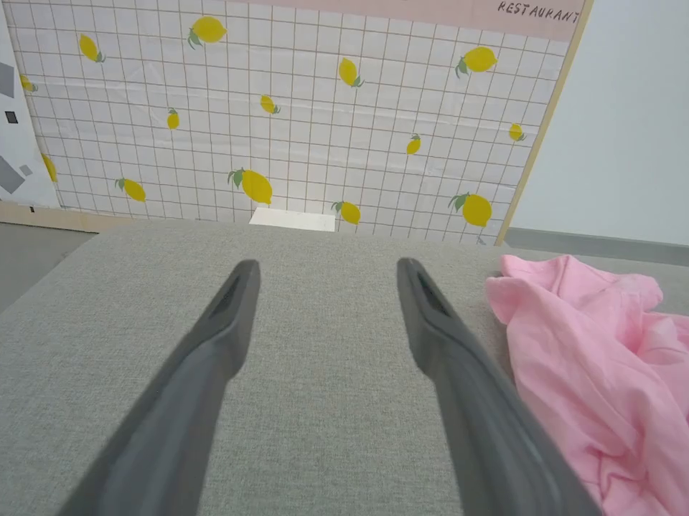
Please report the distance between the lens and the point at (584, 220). Somewhere near 1.118 m.
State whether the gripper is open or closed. It is open.
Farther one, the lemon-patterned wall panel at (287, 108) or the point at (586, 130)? The more distant is the point at (586, 130).
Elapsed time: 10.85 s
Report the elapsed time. The elapsed time is 10.85 s.
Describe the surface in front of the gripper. It is a flat, grey surface with a fine, fabric-like texture.
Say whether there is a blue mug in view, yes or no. No.
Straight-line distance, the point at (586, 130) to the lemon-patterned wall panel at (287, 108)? 0.791 m or so.
